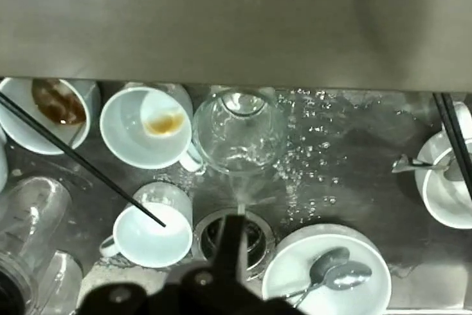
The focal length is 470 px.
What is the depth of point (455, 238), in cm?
65.5
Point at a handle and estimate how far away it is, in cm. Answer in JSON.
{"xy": [109, 250], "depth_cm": 59.8}
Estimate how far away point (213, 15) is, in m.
0.320
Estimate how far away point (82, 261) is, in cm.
63.1
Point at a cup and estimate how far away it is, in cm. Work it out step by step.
Location: (152, 245)
Opposite edges: (140, 265), (161, 182)
Apparent size = √((161 − 140)² + (265 − 182)²) = 86 px
Actual size ≈ 10.2 cm
Distance from the camera = focal length × actual size ÷ apparent size = 470 × 10.2 ÷ 86 = 55.7 cm
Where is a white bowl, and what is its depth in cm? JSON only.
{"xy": [346, 311], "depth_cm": 64.7}
